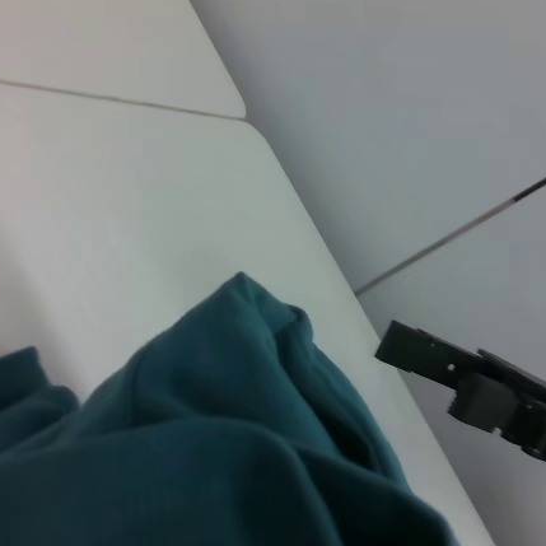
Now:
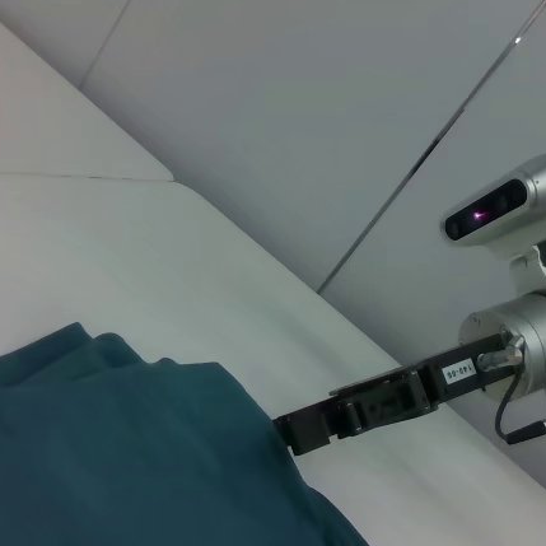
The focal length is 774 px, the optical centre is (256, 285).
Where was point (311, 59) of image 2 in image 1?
[445, 27]
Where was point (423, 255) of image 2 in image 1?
[491, 295]
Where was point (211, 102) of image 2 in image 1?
[316, 38]
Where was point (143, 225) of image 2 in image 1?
[183, 183]
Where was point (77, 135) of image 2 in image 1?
[148, 41]
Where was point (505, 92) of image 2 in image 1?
out of view
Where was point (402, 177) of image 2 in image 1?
[501, 202]
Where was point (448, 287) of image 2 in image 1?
[507, 339]
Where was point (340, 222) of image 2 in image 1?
[413, 225]
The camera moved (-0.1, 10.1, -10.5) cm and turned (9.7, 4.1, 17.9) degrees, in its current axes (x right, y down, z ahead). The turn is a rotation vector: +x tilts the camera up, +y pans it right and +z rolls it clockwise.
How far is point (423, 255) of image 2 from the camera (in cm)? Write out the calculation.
In image 1: (491, 295)
Lens distortion: small
Corrected for the turn = (491, 295) rotated by (-9.7, -4.1, -17.9) degrees = (446, 360)
Parallax in y = 360 - 255 = 105 px
Pixels from centre = 360 - 285 = 75 px
Depth = (focal length × move down - pixels from centre × move ahead) / parallax = (774 × 10.1 - 75 × (-10.5)) / 105 = (7817.4 - (-787.5)) / 105 = 8604.9 / 105 = 82.0 cm
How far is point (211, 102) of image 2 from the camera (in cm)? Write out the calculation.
In image 1: (316, 38)
Lens distortion: small
Corrected for the turn = (316, 38) rotated by (-9.7, -4.1, -17.9) degrees = (204, 177)
Parallax in y = 177 - 102 = 75 px
Pixels from centre = 177 - 285 = -108 px
Depth = (focal length × move down - pixels from centre × move ahead) / parallax = (774 × 10.1 - (-108) × (-10.5)) / 75 = (7817.4 - 1134) / 75 = 6683.4 / 75 = 89.1 cm
